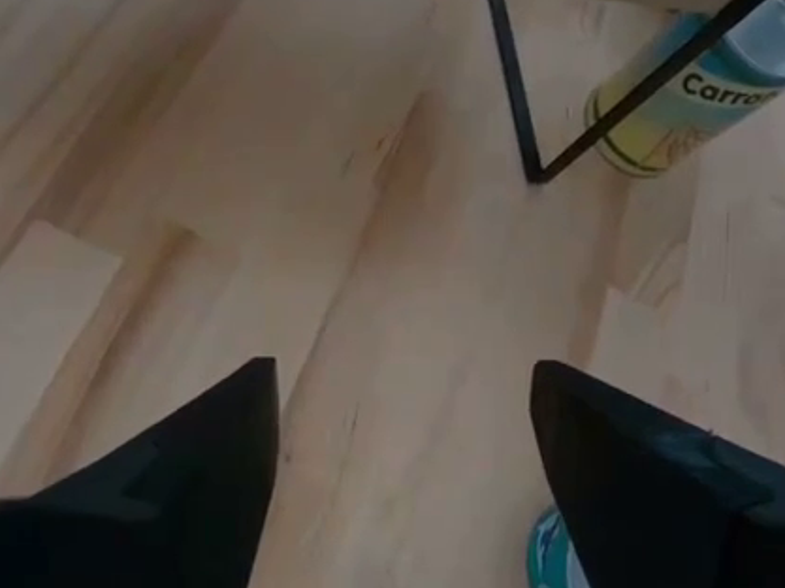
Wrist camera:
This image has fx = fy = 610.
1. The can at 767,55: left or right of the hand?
right
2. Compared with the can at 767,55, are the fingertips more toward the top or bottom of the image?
bottom
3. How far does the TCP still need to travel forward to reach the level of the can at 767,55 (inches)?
8.3 in
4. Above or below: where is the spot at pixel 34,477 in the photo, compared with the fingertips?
below
